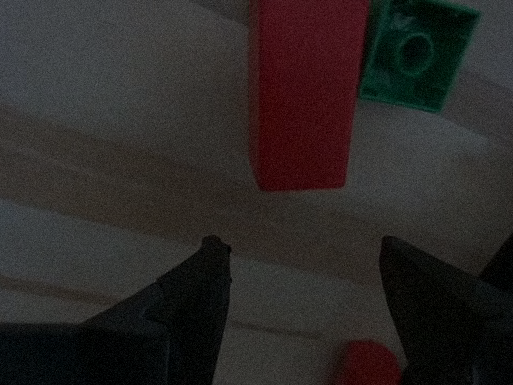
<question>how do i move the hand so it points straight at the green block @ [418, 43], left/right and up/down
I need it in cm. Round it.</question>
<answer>right 4, then up 6</answer>
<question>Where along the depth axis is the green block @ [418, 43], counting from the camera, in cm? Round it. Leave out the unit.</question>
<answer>12</answer>
